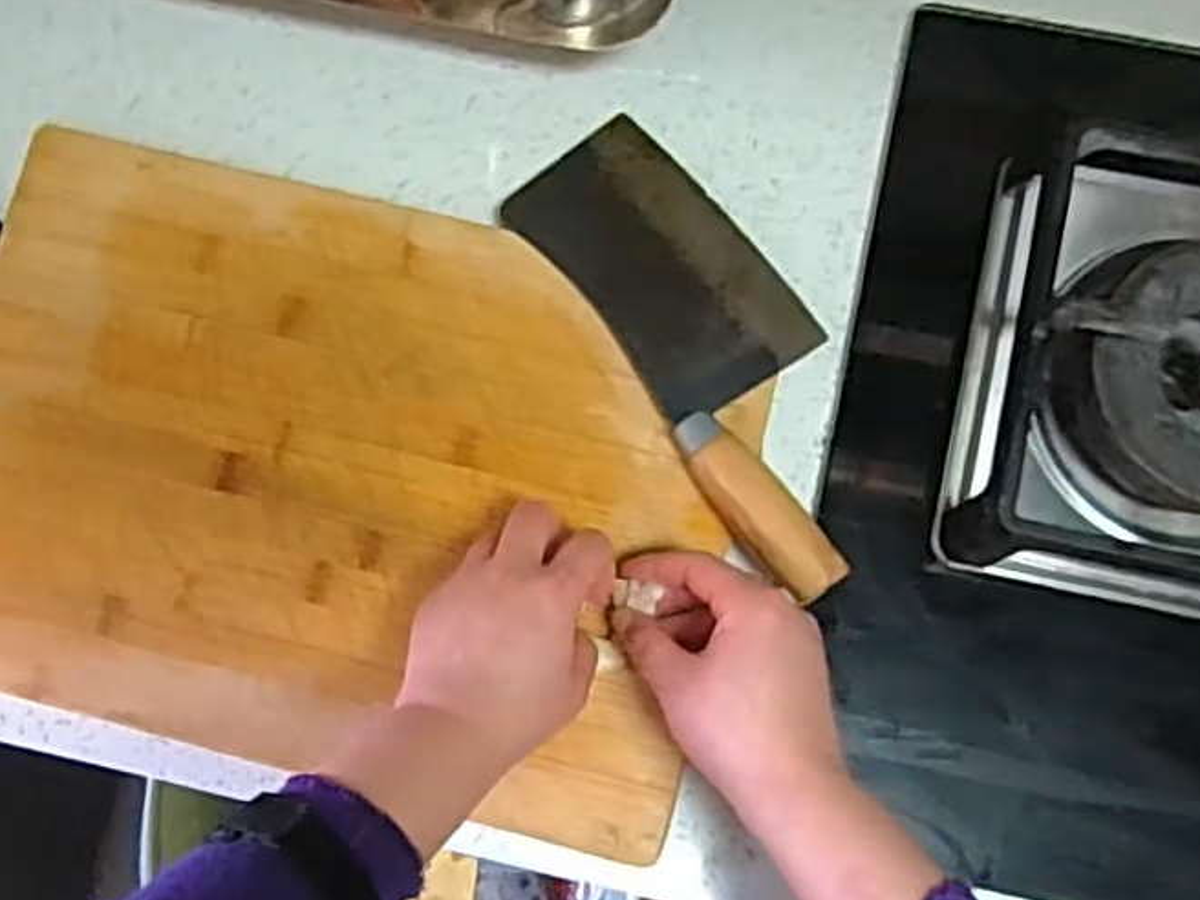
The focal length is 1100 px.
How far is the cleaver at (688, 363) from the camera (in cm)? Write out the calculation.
Opposite edges: (548, 169), (847, 579)
True size ≈ 25.4 cm
Apparent size = √((847 − 548)² + (579 − 169)²) = 507 px
Distance = focal length × true size ÷ apparent size = 1100 × 25.4 ÷ 507 = 55.1 cm
